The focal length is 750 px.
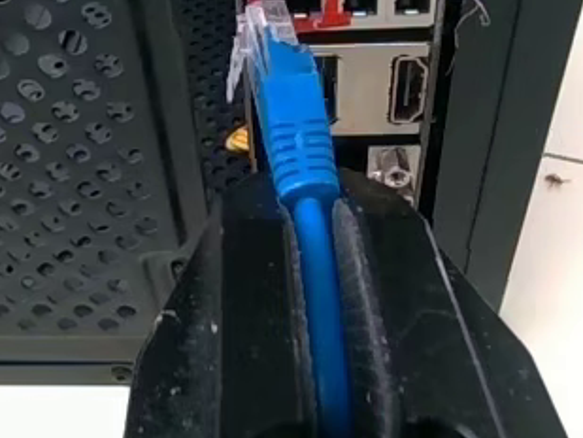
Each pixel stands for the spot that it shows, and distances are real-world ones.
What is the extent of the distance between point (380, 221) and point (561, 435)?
2.5cm

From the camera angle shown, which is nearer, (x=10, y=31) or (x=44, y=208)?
(x=10, y=31)

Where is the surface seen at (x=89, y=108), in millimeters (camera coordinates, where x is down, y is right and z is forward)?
(-21, -38, 136)

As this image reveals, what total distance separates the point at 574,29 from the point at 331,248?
0.075m

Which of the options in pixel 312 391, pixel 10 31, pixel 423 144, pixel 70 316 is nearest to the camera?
pixel 312 391

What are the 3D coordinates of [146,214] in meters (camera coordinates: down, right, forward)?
(-0.001, -0.031, 0.159)

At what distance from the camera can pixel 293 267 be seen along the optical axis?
0.231ft

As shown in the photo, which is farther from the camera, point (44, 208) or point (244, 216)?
point (44, 208)

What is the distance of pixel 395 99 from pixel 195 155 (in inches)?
1.59

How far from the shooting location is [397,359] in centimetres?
6.3

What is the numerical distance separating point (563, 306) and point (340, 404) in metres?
0.170

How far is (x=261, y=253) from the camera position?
72 millimetres

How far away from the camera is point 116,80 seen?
0.431 feet

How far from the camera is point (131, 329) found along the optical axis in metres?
0.190

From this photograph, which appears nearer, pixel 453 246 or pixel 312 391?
pixel 312 391

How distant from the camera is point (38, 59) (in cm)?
12.8

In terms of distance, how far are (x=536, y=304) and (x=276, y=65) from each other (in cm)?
14.2

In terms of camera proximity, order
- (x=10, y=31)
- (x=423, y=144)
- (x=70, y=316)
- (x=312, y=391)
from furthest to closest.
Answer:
(x=70, y=316) → (x=423, y=144) → (x=10, y=31) → (x=312, y=391)

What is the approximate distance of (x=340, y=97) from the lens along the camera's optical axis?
0.461 ft

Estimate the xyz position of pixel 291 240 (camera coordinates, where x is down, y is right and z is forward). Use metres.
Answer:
(0.002, 0.000, 0.074)

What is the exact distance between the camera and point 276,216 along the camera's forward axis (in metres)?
0.078

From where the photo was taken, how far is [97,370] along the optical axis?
7.97 inches

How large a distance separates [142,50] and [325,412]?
8.1 cm
